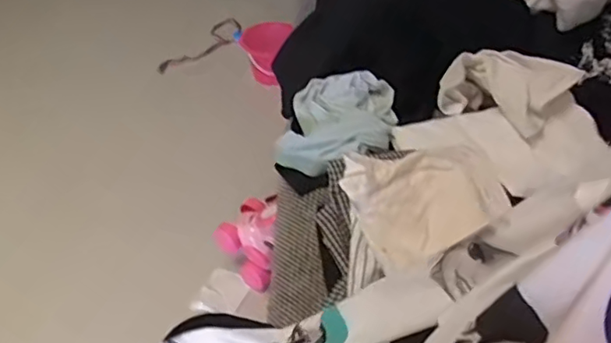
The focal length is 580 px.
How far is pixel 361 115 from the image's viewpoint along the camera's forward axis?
0.829m

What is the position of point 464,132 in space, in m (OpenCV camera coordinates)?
(0.225, -0.055, 0.824)

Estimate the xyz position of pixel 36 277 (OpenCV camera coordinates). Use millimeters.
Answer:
(-541, 212, 1167)

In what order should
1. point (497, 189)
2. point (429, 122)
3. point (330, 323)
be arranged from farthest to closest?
point (429, 122) → point (497, 189) → point (330, 323)

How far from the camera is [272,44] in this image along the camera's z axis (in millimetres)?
1619

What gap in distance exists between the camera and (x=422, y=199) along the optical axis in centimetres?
58.7

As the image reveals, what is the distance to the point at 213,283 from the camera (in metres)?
1.165

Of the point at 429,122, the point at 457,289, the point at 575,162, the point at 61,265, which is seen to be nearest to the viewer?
the point at 457,289

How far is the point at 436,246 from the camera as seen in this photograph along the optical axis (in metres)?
0.546

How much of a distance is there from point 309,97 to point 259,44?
82.3 centimetres

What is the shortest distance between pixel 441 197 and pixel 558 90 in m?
0.346

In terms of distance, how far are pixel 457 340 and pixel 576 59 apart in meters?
0.780

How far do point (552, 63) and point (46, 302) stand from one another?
995mm

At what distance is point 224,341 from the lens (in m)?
0.504

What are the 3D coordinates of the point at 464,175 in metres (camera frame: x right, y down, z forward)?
(0.164, 0.004, 0.599)

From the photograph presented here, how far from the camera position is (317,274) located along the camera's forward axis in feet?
2.327

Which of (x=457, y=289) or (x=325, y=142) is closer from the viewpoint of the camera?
(x=457, y=289)

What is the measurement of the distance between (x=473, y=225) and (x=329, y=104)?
35.8 cm

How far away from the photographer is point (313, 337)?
18.19 inches

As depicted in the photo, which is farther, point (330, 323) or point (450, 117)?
point (450, 117)

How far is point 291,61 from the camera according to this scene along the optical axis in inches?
40.85

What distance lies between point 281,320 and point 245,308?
481mm

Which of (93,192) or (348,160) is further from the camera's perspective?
(93,192)
